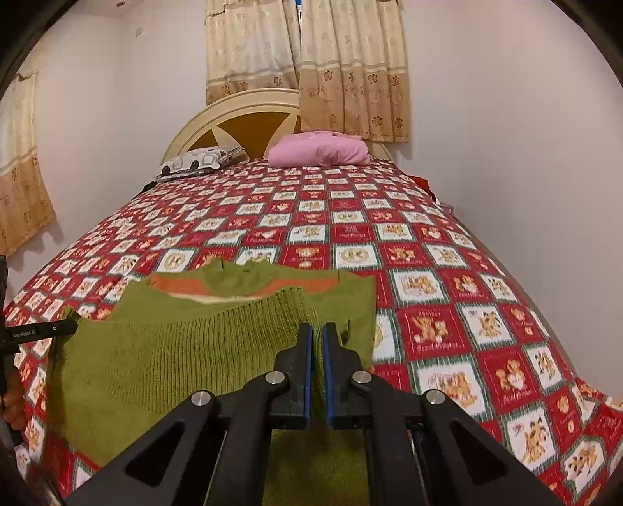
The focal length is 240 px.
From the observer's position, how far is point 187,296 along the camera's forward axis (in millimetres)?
347

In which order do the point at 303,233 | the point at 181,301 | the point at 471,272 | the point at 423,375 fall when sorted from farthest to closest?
the point at 303,233 > the point at 471,272 > the point at 181,301 > the point at 423,375

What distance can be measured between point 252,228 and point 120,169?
215.5cm

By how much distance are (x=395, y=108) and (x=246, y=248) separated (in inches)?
60.66

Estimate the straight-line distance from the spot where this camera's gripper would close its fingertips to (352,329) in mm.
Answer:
157

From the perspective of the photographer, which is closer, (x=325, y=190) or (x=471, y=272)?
(x=471, y=272)

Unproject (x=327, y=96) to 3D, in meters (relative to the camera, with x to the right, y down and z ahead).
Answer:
(0.091, -1.153, 1.302)

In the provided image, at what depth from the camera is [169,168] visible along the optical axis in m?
1.316

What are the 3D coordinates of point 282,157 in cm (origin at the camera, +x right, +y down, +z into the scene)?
(-16.1, -57.2, 114.0)

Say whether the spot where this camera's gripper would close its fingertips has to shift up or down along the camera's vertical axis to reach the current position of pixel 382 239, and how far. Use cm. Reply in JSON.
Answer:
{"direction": "up", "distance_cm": 9.6}

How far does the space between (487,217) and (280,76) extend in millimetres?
1743

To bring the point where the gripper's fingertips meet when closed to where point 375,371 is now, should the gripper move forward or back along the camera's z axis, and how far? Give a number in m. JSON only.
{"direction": "forward", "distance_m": 0.105}

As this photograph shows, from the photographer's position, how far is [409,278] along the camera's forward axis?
1.214ft

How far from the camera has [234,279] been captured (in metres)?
0.387

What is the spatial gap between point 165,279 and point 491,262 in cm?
68.6

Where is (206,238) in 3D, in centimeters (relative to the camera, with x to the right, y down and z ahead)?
(-25.7, -7.3, 53.3)

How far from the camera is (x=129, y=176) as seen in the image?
5.373ft

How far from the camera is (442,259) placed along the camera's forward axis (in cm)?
41.9

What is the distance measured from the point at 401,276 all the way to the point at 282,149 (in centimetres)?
105.3

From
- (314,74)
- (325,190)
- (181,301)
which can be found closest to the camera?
(181,301)

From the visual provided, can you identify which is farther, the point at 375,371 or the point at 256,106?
the point at 256,106

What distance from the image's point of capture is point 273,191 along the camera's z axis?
0.817m

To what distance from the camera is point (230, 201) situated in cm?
74.8

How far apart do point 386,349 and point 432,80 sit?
192.9 centimetres

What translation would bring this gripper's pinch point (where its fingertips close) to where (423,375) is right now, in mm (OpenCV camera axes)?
(118, 80, 94)

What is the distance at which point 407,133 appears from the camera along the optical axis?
55.91 inches

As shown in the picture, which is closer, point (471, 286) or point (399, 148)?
point (471, 286)
